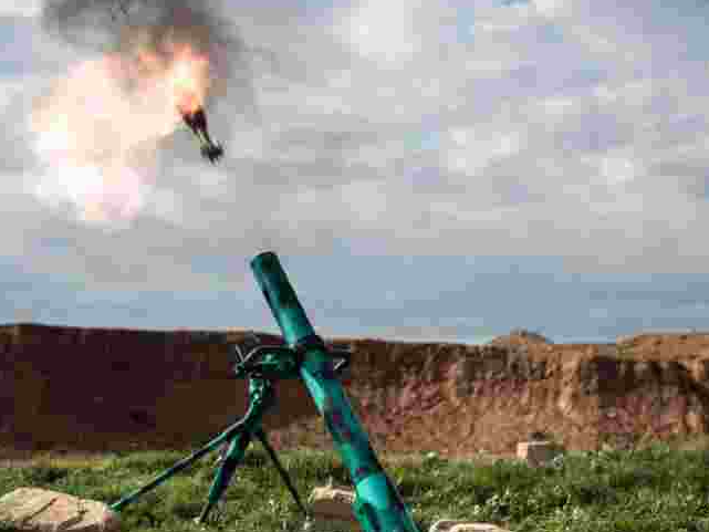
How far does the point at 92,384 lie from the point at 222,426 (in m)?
4.93

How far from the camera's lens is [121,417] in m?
36.0

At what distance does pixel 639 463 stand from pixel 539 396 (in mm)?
25030

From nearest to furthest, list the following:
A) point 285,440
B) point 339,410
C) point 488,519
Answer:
point 339,410
point 488,519
point 285,440

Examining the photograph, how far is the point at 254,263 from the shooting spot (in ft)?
28.6

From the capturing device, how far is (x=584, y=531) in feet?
28.3

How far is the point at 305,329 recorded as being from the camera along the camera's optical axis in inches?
336

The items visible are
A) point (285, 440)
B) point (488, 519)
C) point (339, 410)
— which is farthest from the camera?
point (285, 440)

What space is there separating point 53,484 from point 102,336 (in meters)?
25.3

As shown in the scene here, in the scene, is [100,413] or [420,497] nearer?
[420,497]

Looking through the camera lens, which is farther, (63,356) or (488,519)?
(63,356)

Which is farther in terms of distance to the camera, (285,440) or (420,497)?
(285,440)

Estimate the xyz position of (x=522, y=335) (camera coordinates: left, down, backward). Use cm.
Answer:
(-979, 406, -5771)

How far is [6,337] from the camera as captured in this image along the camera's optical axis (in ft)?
120

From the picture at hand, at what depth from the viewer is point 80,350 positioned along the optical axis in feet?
122

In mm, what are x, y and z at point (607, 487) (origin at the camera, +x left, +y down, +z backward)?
(-2714, 2369, -10641)

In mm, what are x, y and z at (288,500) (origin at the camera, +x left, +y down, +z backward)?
(721, 2564, -11063)

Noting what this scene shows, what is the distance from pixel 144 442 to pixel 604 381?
16.4 meters

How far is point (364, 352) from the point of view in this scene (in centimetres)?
3873

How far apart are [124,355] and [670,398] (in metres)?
20.0

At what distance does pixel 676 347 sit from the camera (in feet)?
157

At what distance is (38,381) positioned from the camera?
36.0 metres

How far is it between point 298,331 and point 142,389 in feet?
97.8
